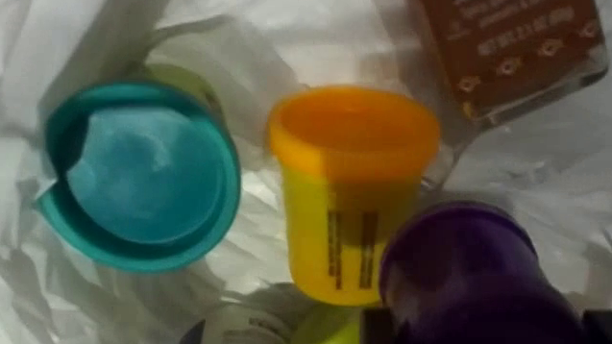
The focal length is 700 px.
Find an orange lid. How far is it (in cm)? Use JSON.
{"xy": [354, 135], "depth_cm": 19.6}
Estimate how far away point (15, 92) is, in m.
0.156
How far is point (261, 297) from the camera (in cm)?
24.8
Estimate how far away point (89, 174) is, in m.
0.177
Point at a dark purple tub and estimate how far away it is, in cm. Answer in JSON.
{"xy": [481, 291], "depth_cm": 14.5}
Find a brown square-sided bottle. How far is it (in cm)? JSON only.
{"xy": [512, 12], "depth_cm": 17.8}
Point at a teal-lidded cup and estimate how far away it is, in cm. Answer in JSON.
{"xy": [137, 177], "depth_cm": 18.0}
